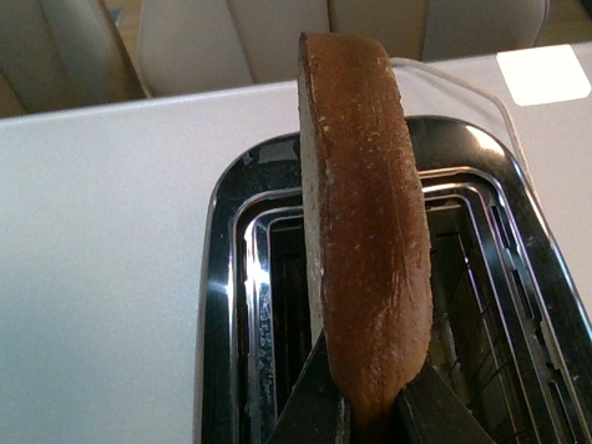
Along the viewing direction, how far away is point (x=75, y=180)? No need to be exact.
52 centimetres
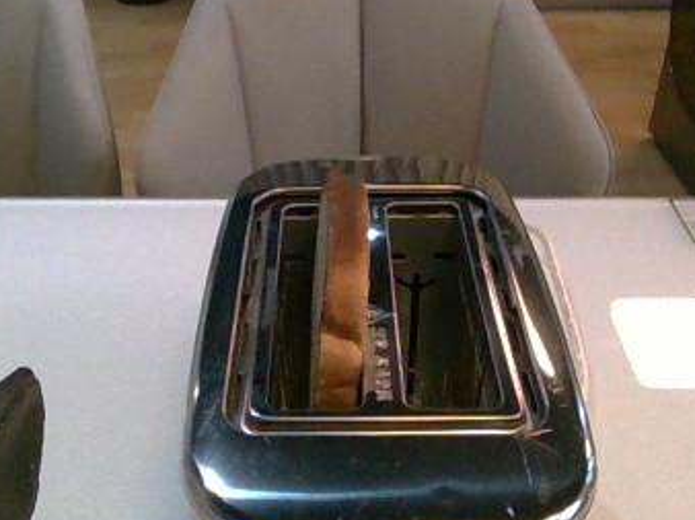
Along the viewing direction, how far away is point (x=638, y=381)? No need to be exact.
60 centimetres
